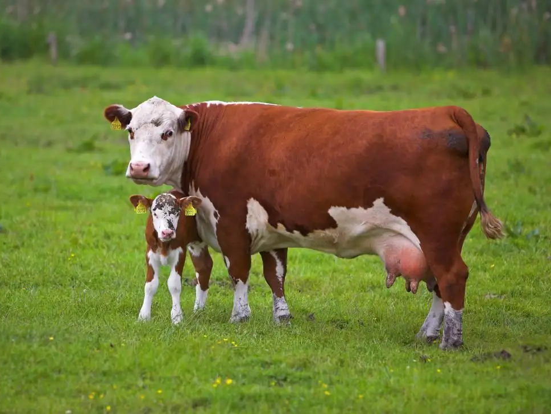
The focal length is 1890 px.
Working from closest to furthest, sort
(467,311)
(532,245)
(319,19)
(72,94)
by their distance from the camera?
(467,311)
(532,245)
(72,94)
(319,19)

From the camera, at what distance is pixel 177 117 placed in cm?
1753

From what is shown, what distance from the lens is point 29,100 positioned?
42601 mm

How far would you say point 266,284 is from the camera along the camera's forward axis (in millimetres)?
21235

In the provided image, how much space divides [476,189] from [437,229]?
475 millimetres

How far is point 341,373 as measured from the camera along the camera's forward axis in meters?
14.0

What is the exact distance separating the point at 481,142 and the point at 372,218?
44.9 inches

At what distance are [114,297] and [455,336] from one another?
14.8 feet

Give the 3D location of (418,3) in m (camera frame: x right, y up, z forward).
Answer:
(3.82, 5.42, 50.34)

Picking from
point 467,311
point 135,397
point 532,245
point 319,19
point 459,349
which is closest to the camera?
point 135,397

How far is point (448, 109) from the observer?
15.8 m

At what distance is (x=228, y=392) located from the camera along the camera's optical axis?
1300cm

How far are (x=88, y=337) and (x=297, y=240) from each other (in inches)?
103

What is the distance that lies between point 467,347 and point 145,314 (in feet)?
10.4

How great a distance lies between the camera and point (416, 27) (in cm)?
4912

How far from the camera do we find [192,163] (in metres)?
17.9

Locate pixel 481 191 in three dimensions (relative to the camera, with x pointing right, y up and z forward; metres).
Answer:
(1.68, 0.13, 15.37)

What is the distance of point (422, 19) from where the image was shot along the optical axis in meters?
49.9

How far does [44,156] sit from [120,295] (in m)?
14.2

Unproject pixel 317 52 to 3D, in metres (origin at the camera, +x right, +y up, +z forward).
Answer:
(1.13, 4.18, 51.15)

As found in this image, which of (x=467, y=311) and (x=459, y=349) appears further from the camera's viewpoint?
(x=467, y=311)

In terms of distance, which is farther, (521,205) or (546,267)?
(521,205)

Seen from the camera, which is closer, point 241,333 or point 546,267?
point 241,333
